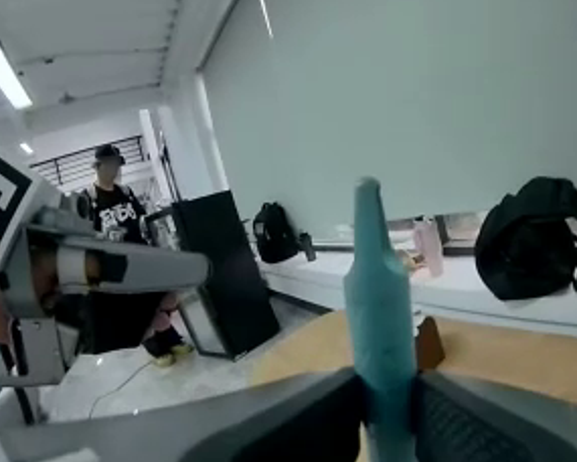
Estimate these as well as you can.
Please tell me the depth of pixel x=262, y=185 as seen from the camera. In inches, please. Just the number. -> 108.8
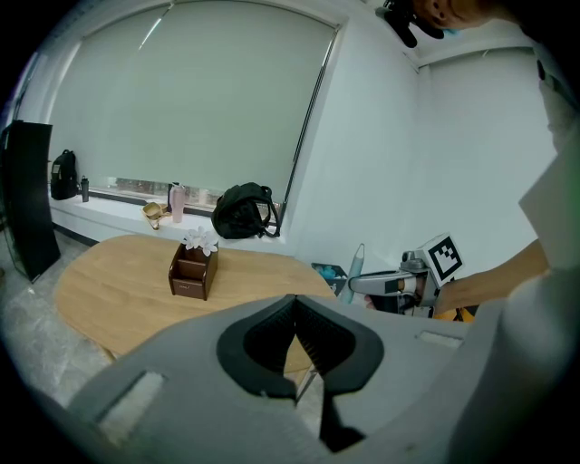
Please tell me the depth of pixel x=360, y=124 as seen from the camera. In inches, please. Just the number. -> 30.7
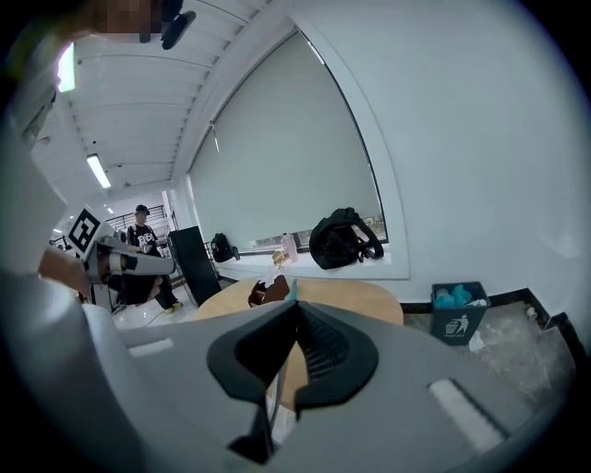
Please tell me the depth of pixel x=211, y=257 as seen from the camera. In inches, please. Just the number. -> 95.6
